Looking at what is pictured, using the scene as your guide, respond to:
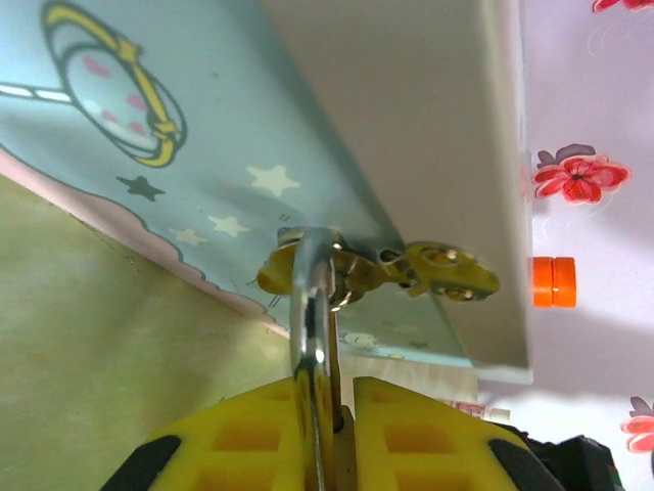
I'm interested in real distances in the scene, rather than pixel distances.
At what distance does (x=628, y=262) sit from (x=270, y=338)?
59.7 centimetres

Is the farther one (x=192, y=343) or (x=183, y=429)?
(x=192, y=343)

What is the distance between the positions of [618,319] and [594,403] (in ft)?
0.397

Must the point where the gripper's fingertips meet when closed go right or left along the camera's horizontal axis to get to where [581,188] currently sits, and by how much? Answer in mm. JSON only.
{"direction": "right", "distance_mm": 365}

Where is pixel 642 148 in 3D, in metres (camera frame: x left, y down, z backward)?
(-0.430, -0.131, -0.543)

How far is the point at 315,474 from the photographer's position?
0.212 ft

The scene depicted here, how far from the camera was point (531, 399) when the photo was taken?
584mm

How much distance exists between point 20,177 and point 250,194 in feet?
0.128

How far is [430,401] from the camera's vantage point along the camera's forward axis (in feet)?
0.251

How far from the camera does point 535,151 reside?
0.601 m

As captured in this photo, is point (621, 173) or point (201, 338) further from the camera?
point (621, 173)

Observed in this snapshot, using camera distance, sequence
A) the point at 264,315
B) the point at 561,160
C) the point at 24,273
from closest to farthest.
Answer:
the point at 24,273
the point at 264,315
the point at 561,160

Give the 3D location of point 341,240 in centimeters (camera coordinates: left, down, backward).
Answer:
(-0.3, -0.1, -7.0)

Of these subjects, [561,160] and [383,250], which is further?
[561,160]

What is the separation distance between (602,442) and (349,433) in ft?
2.103

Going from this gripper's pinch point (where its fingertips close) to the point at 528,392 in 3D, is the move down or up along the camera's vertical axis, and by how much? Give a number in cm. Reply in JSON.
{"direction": "down", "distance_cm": 18.7}

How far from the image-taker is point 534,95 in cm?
60.6

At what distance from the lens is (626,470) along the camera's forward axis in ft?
1.742

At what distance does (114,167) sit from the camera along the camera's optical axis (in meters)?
0.062

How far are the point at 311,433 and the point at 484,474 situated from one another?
27 millimetres

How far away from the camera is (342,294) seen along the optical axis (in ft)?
0.254

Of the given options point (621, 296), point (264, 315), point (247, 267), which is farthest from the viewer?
point (621, 296)

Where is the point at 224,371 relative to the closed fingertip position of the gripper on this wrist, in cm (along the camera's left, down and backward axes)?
(2.9, 0.5, -1.3)

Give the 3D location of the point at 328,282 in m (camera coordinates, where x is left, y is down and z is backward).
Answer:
(0.000, 0.006, -0.069)

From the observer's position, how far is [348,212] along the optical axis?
64 millimetres

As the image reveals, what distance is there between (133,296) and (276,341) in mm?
56

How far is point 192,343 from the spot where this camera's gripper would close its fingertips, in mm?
35
